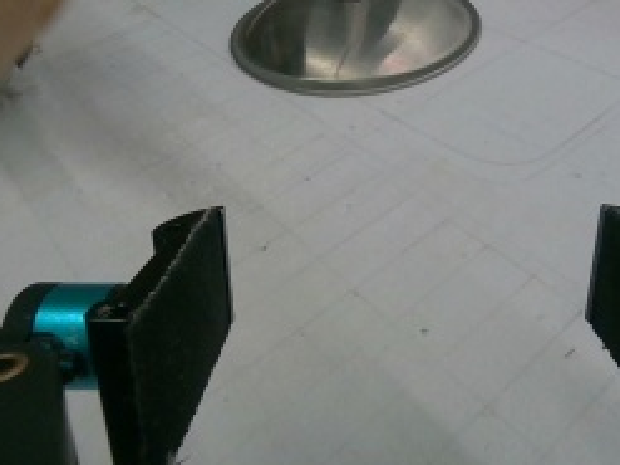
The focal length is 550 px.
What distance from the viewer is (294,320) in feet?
0.601

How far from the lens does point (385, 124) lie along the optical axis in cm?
25.3

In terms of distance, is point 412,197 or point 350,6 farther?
point 350,6

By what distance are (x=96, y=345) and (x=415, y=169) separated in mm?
176

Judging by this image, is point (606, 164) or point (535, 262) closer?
point (535, 262)

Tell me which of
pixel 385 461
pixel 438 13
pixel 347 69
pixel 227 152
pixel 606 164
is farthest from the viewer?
pixel 438 13

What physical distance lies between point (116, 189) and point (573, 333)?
19.1 cm

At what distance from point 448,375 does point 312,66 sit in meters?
0.184

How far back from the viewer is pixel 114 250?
0.218 metres

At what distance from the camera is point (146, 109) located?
287 mm

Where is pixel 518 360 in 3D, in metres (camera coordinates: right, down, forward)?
(0.063, 0.039, 0.161)

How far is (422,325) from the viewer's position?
0.175 metres

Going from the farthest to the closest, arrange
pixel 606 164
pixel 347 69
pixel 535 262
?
pixel 347 69 → pixel 606 164 → pixel 535 262

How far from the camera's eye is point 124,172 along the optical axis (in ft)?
0.828

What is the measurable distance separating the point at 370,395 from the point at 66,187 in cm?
16.8

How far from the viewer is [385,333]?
17.5cm

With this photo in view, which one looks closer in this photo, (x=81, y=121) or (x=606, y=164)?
(x=606, y=164)

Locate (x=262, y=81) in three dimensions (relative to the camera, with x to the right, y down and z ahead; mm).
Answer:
(-25, -80, 292)

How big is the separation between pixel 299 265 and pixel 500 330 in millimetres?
73

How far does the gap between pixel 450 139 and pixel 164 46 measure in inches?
7.55

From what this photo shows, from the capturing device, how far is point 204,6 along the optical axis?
1.210 ft

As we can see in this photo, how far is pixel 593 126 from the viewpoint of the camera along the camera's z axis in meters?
0.233

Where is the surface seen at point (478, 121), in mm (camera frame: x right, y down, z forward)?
(78, -51, 245)
